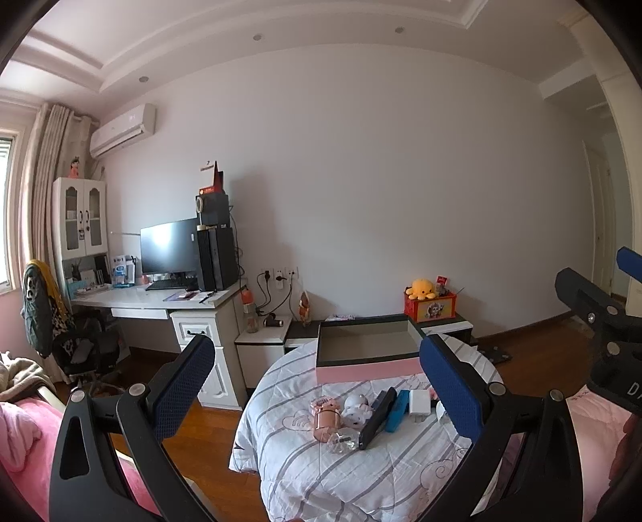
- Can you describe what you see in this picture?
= A bedroom with a white desk and monitor against the wall, an air conditioner above, and a round surface with a patterned white cover holding an open pink-sided box and several small items, seen between dark gripper fingers with blue pads.
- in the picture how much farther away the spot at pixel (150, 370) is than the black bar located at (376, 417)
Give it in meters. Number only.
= 1.28
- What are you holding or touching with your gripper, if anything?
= Nothing appears to be held or touched by the gripper.
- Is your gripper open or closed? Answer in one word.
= Open
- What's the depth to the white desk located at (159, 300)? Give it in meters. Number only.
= 1.24
